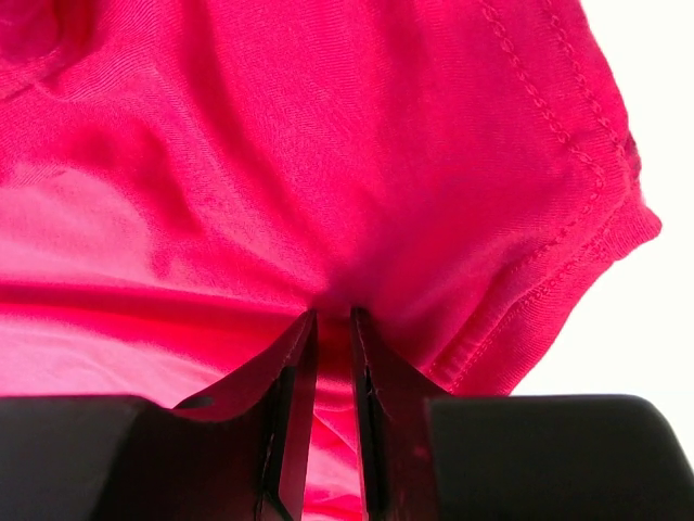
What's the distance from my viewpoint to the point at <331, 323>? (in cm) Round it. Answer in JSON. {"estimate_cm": 14}
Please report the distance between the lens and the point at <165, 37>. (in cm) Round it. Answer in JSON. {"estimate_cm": 10}
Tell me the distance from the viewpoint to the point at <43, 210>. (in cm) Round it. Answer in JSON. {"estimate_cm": 14}
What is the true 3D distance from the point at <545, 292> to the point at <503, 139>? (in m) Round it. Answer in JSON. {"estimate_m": 0.04}
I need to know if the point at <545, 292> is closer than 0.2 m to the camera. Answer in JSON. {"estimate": true}
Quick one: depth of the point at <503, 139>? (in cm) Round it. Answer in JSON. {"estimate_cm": 9}
